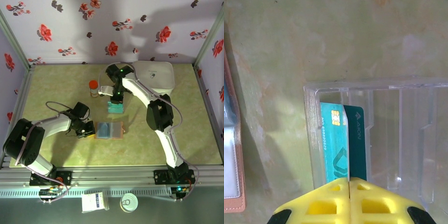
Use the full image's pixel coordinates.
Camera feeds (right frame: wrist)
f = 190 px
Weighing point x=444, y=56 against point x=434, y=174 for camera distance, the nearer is point x=444, y=56.
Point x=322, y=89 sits 16.1 cm from the camera.
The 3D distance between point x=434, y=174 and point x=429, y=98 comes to 7.4 cm.
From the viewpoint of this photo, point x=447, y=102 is 15.9 cm away.
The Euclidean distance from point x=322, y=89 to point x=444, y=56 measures 10.5 cm.
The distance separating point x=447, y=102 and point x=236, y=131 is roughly 18.5 cm.
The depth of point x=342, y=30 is 15.1 cm.
